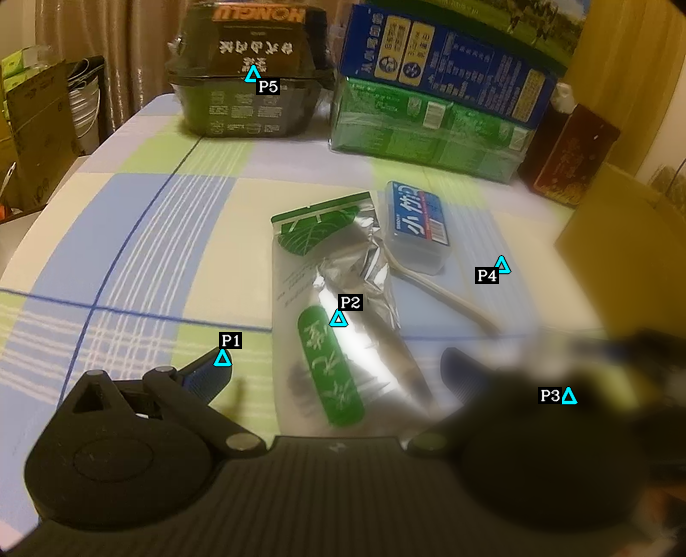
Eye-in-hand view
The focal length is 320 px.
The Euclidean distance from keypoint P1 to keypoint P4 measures 0.26 meters.
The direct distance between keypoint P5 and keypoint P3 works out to 0.36 meters.
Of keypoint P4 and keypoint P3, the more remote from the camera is keypoint P4.
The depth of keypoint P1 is 0.13 meters.
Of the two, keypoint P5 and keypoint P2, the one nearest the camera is keypoint P2.
